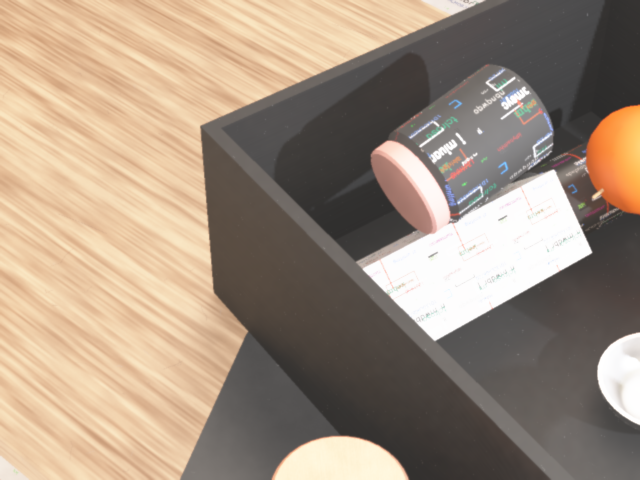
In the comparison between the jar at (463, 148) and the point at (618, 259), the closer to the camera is the jar at (463, 148).
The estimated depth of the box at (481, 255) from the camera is 38.8 in.
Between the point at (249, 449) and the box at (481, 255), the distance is 8.5 in.
